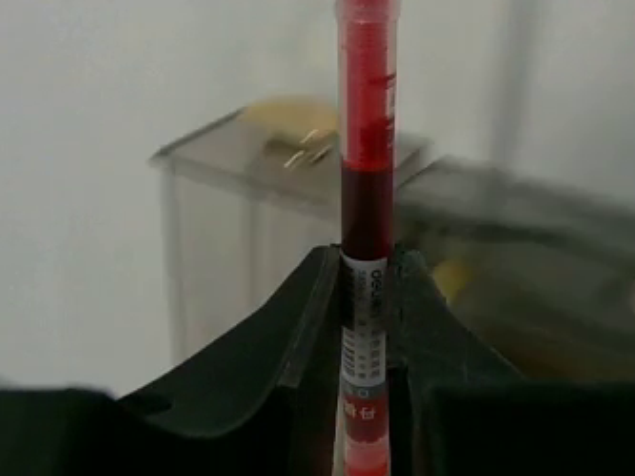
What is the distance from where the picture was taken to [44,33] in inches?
13.82

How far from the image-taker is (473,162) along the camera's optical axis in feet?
0.909

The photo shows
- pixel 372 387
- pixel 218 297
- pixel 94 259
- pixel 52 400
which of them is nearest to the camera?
pixel 52 400

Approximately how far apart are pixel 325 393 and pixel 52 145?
12.01 inches

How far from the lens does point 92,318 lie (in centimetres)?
42.6

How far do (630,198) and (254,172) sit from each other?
15.1 centimetres

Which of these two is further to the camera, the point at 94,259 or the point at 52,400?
the point at 94,259

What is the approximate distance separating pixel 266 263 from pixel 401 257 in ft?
0.701

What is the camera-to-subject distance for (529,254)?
0.279m

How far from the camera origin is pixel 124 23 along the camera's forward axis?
1.071 ft

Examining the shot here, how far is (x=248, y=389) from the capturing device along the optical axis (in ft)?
0.272

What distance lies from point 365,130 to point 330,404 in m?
0.045

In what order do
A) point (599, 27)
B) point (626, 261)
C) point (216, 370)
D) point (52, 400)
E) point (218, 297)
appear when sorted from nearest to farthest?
1. point (52, 400)
2. point (216, 370)
3. point (599, 27)
4. point (626, 261)
5. point (218, 297)

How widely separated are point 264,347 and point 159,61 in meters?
0.255

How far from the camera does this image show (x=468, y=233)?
288 millimetres

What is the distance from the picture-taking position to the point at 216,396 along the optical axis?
0.264 feet

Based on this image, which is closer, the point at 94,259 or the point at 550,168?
the point at 550,168

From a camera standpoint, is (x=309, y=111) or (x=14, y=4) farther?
(x=14, y=4)

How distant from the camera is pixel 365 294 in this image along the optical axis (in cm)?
12.6

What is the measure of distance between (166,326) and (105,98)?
122 millimetres

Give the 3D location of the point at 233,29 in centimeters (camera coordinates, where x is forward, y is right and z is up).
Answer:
(30.2, -3.4, 8.5)

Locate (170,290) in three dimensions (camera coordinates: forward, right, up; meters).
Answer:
(0.387, -0.072, -0.026)

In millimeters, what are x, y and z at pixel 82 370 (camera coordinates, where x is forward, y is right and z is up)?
(451, -133, -75)
